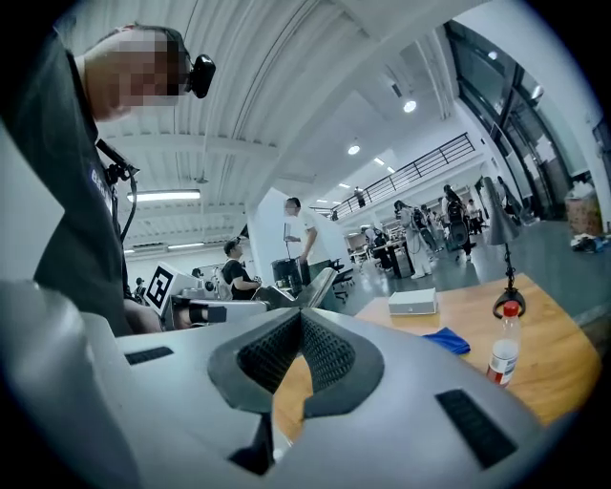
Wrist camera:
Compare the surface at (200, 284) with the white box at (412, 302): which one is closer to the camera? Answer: surface at (200, 284)
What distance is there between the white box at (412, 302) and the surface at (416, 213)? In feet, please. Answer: 7.4
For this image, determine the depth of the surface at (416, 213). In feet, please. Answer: 7.0
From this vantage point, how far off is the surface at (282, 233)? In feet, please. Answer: 11.4
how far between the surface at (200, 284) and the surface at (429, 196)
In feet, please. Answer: 20.6
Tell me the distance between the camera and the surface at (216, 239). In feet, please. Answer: 13.4
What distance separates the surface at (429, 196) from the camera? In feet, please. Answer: 13.4
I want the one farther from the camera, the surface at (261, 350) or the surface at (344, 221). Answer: surface at (344, 221)
